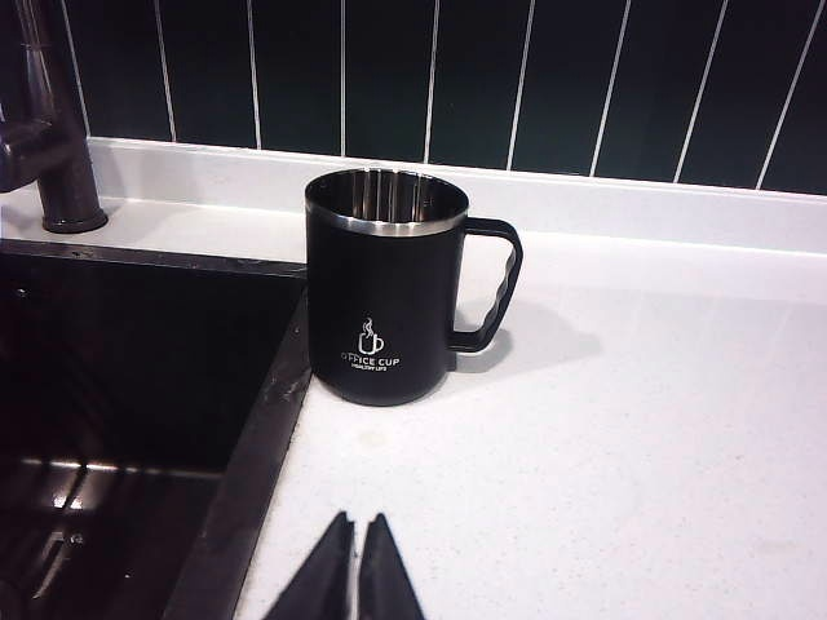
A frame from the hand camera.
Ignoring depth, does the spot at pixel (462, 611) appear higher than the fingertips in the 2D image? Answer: no
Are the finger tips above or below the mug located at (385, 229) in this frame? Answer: below
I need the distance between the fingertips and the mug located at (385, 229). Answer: 0.191 metres
